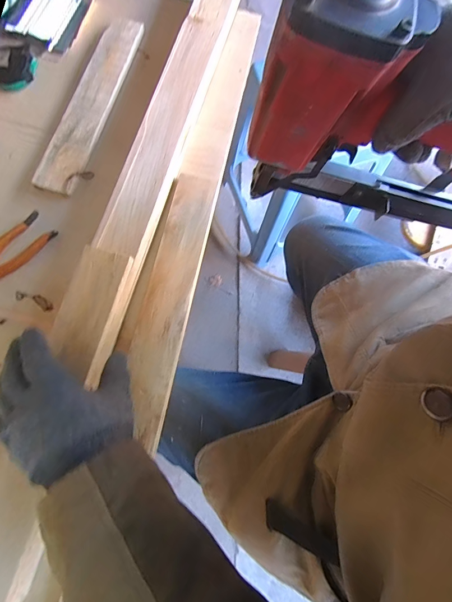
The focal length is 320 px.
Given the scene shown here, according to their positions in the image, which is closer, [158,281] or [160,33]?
[158,281]

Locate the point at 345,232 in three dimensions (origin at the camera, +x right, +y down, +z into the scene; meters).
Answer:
(0.224, -0.129, 0.608)

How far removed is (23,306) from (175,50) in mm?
453

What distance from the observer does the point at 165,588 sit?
233 millimetres

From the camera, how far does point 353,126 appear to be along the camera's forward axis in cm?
27.9

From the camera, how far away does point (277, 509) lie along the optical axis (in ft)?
1.270

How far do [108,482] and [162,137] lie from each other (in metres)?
0.442

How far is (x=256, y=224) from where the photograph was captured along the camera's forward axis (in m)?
1.030

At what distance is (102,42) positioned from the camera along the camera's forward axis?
54.3cm

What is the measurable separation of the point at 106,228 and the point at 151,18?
417 millimetres

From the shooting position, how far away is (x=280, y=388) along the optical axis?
510 millimetres

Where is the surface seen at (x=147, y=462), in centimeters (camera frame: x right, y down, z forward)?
(-7.3, 15.0, 30.2)

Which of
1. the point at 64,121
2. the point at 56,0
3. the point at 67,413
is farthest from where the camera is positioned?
the point at 56,0

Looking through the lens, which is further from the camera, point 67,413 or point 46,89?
point 46,89

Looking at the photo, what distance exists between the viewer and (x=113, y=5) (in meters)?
0.566

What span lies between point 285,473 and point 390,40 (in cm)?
41.1

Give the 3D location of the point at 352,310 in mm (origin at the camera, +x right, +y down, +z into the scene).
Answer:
(191, 14, 490)

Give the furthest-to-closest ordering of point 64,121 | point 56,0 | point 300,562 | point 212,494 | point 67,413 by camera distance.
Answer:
point 56,0
point 64,121
point 212,494
point 300,562
point 67,413

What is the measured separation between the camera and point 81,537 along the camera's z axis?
0.789 feet

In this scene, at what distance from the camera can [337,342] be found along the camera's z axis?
43.5cm

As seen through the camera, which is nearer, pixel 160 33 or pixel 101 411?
pixel 101 411

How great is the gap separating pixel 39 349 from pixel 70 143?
34.6 cm

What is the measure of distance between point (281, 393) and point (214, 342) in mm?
549
